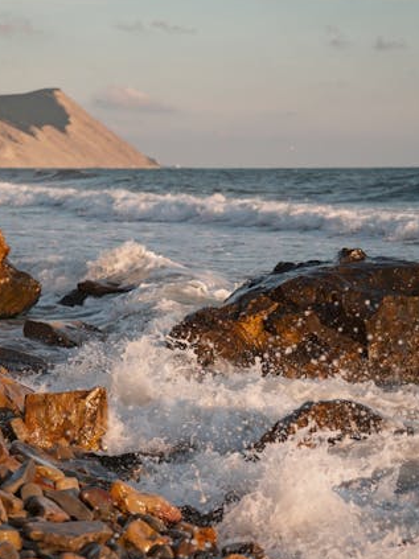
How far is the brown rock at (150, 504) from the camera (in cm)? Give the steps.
Opposite edges: (110, 492), (180, 520)
Physical size ≈ 36.9 cm
Apparent size = √((180 - 110)² + (520 - 492)²) = 75 px
Focal length ≈ 950 px
Distance = focal length × physical size / apparent size = 950 × 36.9 / 75 = 467.4 cm
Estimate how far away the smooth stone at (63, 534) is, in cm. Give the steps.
Opposite edges: (25, 536), (112, 535)
Physical size ≈ 35.3 cm
Apparent size = √((112 - 25)² + (536 - 535)²) = 87 px
Distance = focal length × physical size / apparent size = 950 × 35.3 / 87 = 385.5 cm
